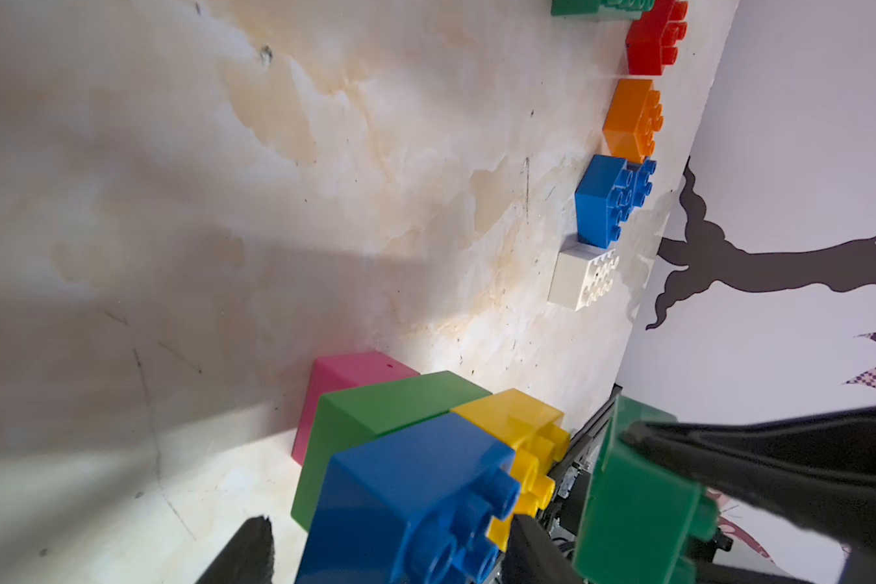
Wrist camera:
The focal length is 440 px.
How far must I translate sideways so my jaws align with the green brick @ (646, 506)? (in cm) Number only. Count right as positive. +6.1
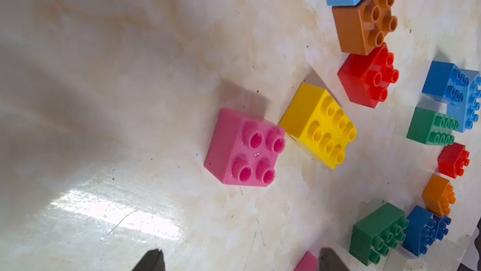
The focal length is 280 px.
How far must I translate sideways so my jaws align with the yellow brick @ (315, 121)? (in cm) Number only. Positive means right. +4.5
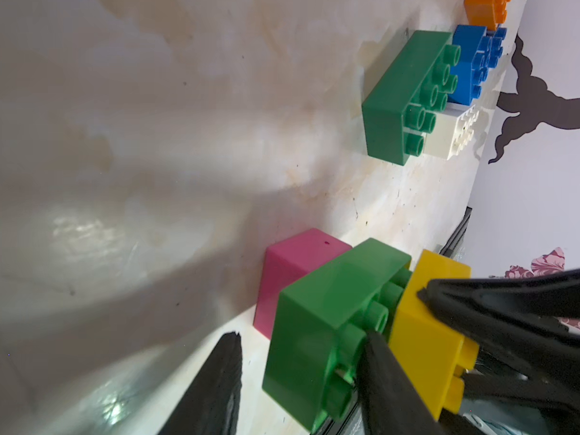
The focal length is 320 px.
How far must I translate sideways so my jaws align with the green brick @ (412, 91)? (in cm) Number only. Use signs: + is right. +5.0
